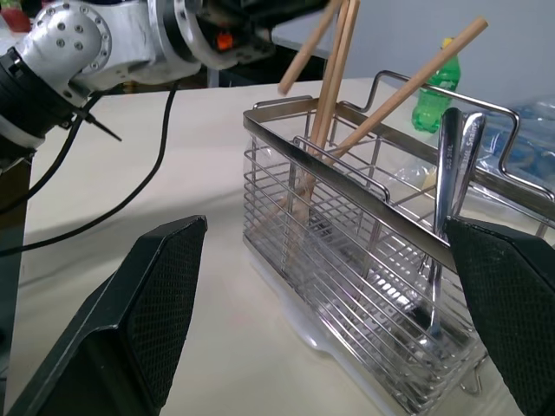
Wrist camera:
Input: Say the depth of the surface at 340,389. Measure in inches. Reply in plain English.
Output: From the viewpoint of this photo, the surface at 340,389 is 9.1 inches away.
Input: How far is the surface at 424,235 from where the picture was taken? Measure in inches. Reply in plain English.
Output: The surface at 424,235 sits 5.6 inches from the camera.
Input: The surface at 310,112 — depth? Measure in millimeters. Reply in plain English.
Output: From where the picture was taken, the surface at 310,112 is about 276 millimeters away.
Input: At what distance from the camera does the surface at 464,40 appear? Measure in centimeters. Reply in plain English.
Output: From the lens, the surface at 464,40 is about 19.1 centimeters away.
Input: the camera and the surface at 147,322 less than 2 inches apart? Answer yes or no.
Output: No
